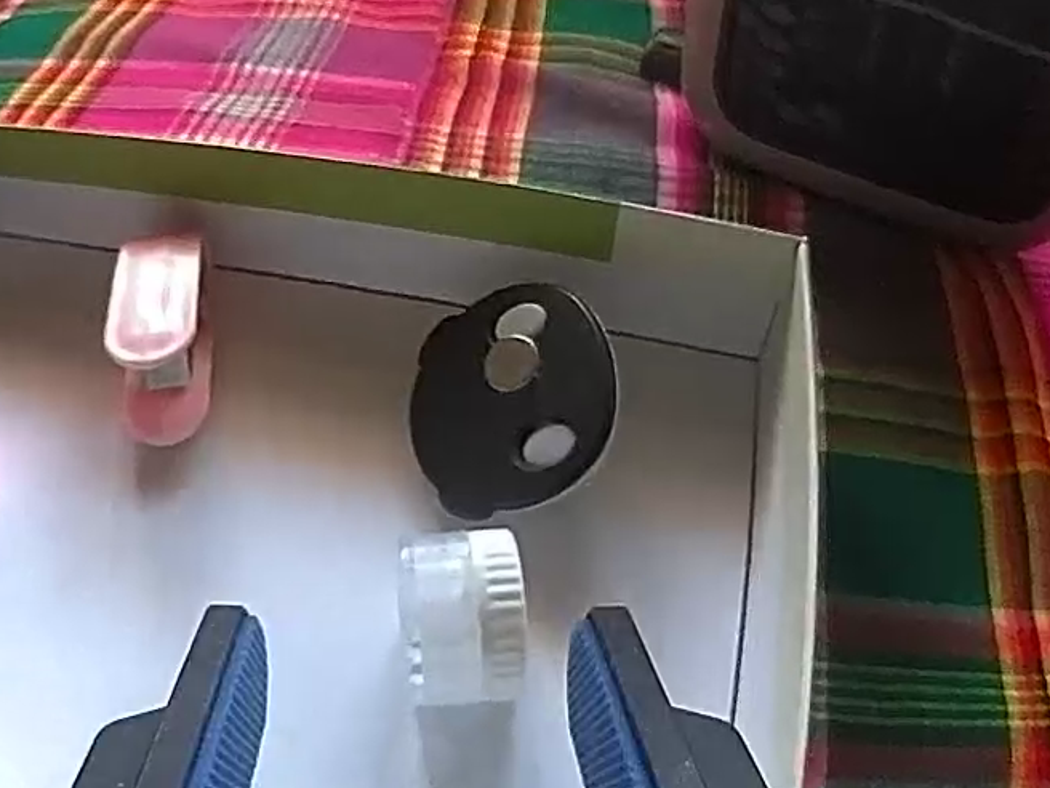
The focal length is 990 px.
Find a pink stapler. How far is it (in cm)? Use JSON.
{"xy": [152, 329], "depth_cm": 18.0}
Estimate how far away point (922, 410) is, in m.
0.198
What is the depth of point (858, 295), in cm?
22.0
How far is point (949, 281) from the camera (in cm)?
22.4
